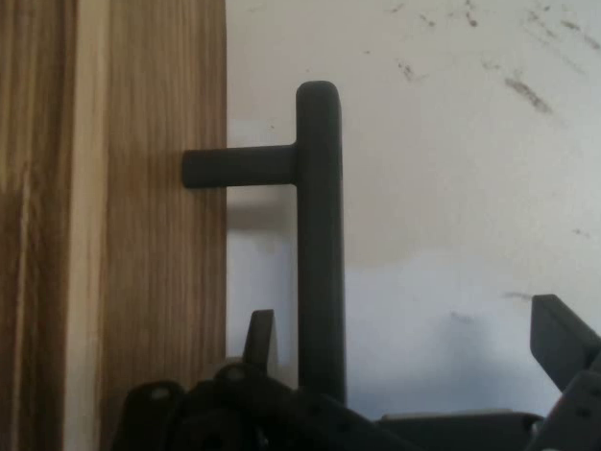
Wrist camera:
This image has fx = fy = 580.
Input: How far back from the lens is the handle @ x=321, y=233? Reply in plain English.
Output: Close to 19.0 centimeters.
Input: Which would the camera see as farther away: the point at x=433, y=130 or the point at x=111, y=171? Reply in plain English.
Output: I think the point at x=433, y=130.
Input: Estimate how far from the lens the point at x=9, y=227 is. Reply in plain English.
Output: Maybe 13.8 centimeters.
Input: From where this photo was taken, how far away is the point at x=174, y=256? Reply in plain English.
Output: The depth is 19.9 centimeters.
